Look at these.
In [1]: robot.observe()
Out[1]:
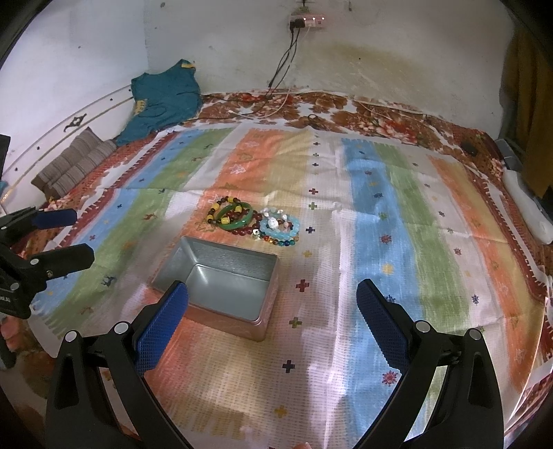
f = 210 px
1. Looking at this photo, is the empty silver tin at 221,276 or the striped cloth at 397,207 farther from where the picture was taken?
the striped cloth
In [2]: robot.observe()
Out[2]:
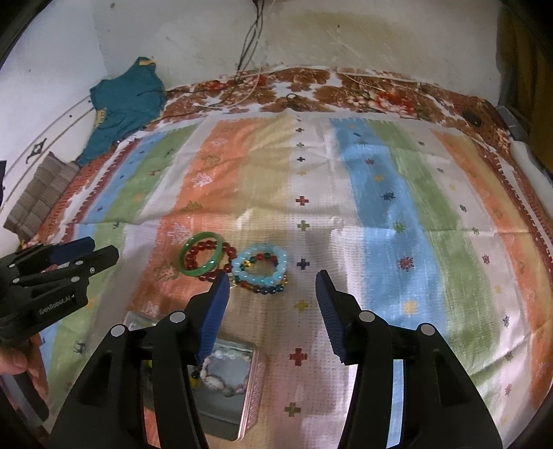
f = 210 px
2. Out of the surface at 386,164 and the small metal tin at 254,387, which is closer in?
the small metal tin at 254,387
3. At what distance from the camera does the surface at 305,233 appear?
28.6 centimetres
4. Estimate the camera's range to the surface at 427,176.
35.0 centimetres
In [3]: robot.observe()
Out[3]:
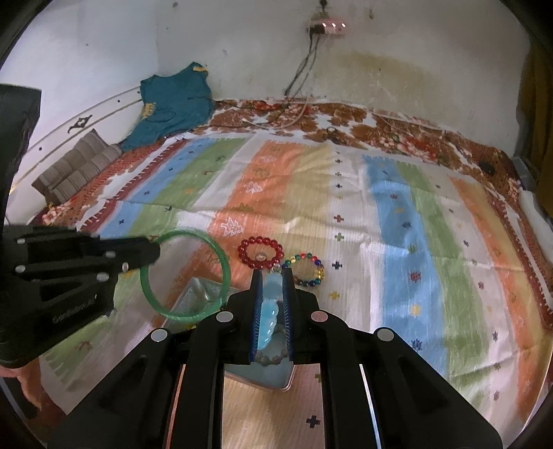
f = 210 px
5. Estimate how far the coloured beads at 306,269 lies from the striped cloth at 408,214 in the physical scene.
26.4 centimetres
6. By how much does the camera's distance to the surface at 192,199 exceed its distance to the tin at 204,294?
19.1 centimetres
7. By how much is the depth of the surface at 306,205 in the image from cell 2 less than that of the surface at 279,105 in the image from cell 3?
56.1 centimetres
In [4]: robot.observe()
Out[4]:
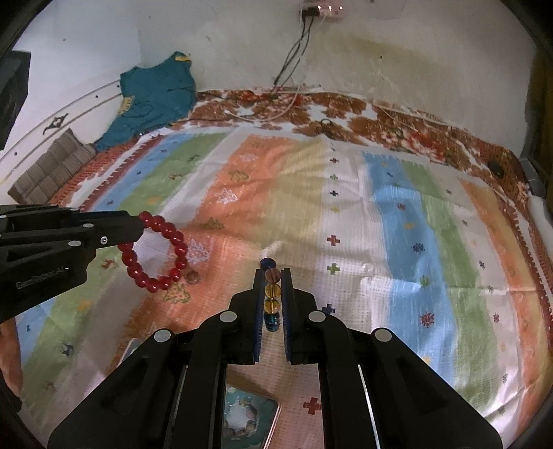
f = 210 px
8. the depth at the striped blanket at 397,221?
33.1 centimetres
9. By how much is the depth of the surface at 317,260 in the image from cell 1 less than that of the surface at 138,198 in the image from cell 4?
5.3 centimetres
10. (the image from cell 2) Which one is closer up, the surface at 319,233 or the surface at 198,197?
the surface at 319,233
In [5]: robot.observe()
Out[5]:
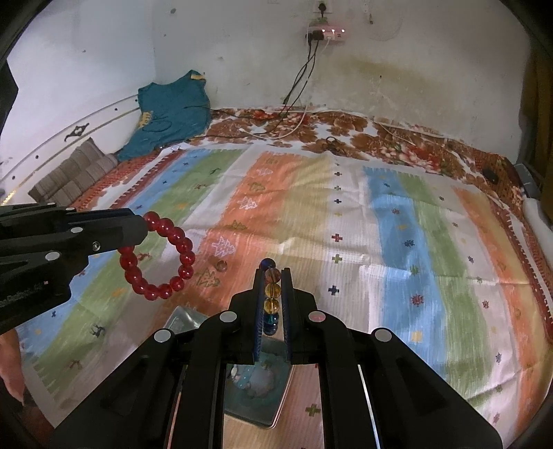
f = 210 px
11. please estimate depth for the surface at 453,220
40.5 centimetres
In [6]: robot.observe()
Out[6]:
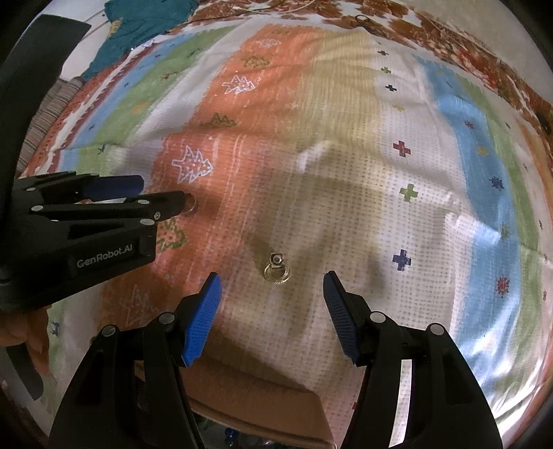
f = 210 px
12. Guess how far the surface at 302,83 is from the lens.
21.0 centimetres
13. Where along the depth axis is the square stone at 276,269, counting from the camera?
14.7 centimetres
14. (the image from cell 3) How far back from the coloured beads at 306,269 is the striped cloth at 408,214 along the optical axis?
7.4 centimetres
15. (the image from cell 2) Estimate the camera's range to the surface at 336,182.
34.4 centimetres
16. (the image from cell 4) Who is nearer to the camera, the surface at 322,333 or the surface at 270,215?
the surface at 322,333
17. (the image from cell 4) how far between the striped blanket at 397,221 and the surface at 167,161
53.2 centimetres
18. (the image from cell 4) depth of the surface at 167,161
46.9 centimetres
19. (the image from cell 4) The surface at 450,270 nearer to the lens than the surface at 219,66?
yes
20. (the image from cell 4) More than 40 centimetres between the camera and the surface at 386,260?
no
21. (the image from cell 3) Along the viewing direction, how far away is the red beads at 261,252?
34.4 centimetres
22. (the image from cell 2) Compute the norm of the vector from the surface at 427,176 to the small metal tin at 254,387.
45.8 centimetres
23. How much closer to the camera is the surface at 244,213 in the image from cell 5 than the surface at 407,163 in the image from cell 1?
11.6 centimetres
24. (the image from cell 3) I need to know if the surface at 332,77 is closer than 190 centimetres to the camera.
yes
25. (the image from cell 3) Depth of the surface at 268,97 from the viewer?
91.8 centimetres
